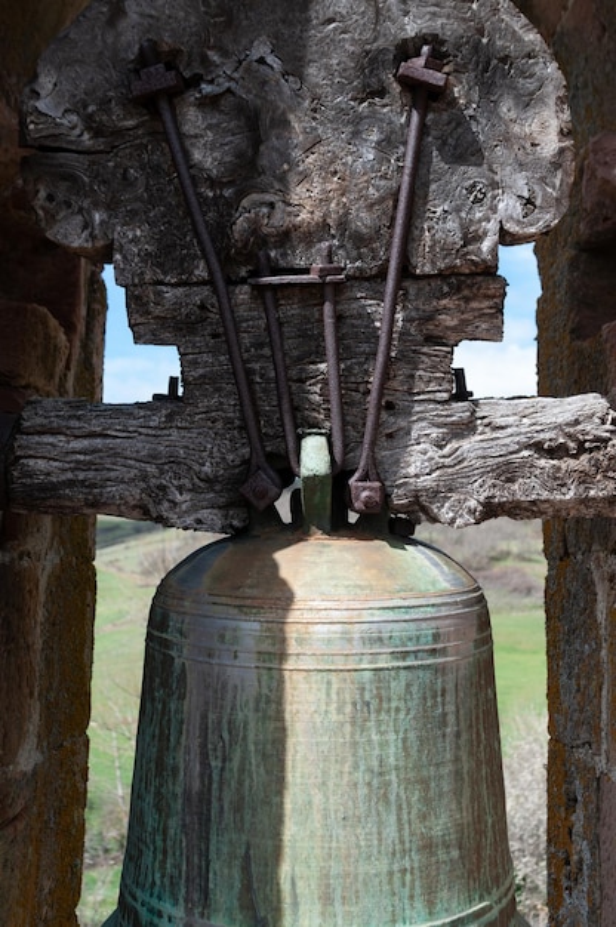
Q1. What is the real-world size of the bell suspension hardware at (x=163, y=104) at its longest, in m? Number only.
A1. 0.83

